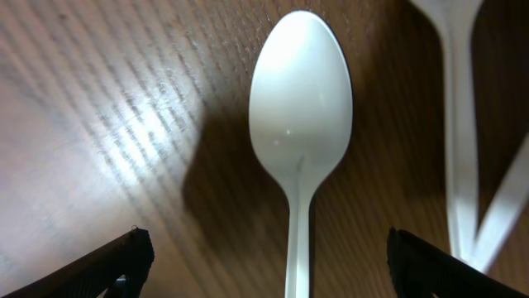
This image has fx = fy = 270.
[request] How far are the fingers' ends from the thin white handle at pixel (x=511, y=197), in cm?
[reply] 10.4
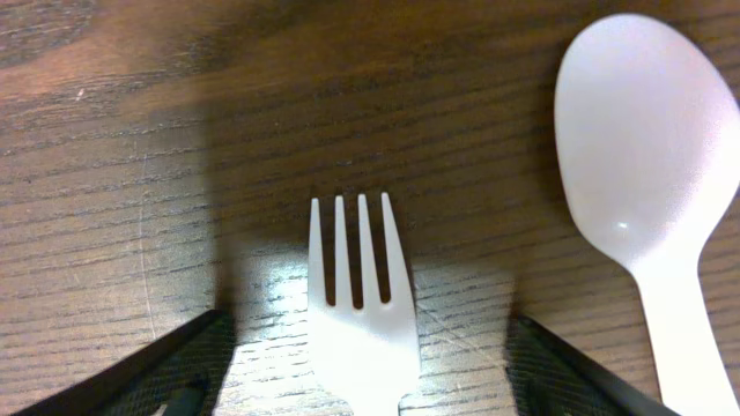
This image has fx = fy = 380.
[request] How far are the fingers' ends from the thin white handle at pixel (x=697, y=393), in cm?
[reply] 9.0
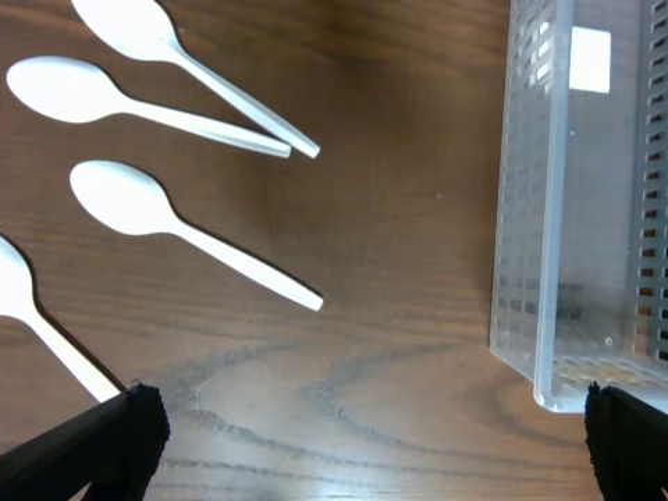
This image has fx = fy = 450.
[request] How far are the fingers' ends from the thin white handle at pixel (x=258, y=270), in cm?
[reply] 20.1
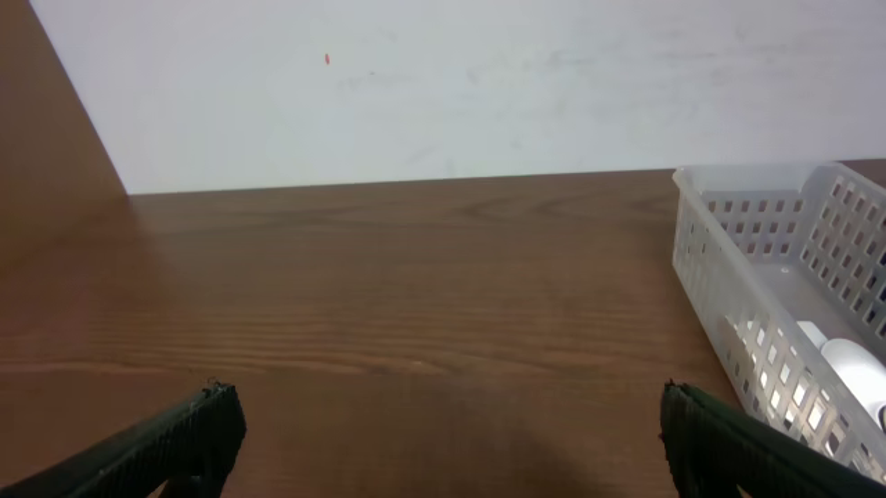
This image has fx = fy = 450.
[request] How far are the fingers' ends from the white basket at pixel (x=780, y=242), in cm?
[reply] 41.0
